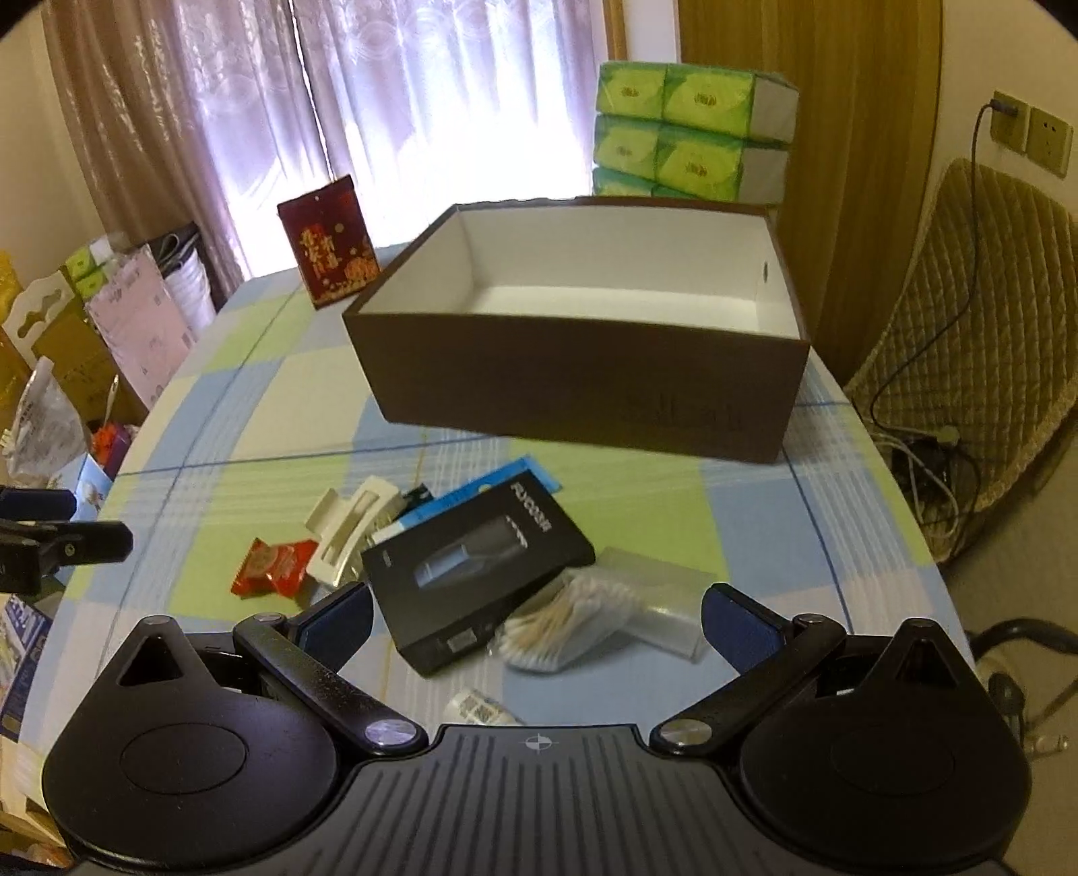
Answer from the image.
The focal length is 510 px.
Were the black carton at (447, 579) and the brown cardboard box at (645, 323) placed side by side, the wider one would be the brown cardboard box.
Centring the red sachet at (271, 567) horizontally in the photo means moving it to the right.
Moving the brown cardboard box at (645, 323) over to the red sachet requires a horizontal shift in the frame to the left.
